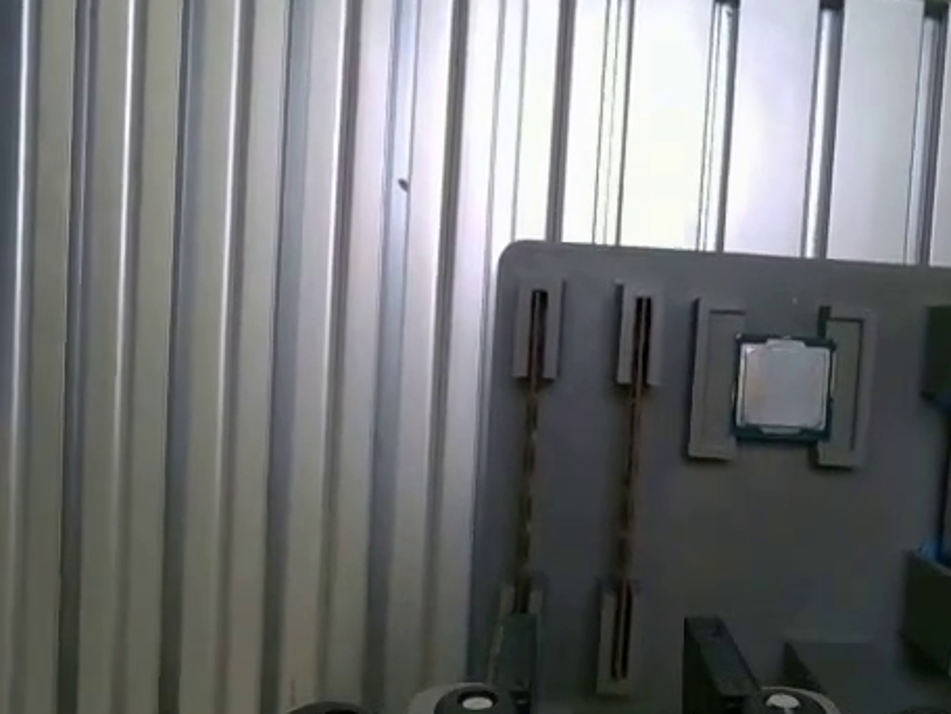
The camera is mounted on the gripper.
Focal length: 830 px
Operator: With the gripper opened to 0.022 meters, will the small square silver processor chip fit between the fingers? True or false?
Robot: False.
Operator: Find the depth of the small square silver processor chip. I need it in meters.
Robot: About 0.290 meters.
